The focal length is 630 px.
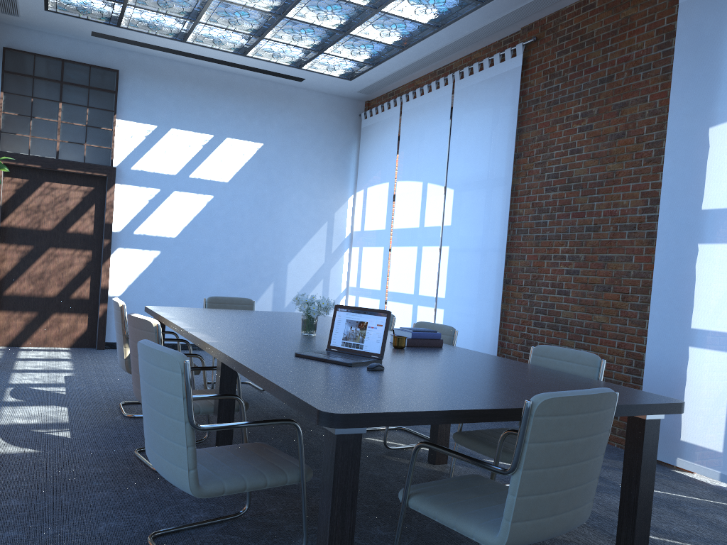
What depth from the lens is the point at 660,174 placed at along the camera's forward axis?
5.02 meters

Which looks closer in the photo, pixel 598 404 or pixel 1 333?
pixel 598 404

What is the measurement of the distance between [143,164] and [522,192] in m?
5.12

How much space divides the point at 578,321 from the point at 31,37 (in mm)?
7346

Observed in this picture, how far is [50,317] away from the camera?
8.23 meters

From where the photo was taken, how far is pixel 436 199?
7.79m

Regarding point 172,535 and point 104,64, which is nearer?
point 172,535

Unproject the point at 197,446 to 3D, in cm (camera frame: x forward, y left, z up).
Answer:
(436, 115, -103)

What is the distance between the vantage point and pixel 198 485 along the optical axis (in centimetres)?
245

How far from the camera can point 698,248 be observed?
15.1 ft

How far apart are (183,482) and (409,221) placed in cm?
630

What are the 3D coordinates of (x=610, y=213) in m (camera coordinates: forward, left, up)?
(5.44, -2.14, 0.73)

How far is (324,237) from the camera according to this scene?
9.80 m

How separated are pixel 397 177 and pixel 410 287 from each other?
1603mm

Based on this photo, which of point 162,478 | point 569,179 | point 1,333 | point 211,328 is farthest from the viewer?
point 1,333

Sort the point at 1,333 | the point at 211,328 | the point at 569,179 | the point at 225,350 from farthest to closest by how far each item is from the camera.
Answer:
the point at 1,333 > the point at 569,179 > the point at 211,328 > the point at 225,350

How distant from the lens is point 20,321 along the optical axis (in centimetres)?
807

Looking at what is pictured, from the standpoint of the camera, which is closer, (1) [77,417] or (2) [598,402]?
(2) [598,402]

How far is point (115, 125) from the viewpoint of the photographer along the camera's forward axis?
327 inches

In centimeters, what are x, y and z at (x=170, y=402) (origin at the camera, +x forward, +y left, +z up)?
(246, 75, -41)

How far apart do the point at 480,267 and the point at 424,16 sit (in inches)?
107

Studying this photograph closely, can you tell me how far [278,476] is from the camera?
2.68 meters

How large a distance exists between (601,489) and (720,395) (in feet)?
3.75
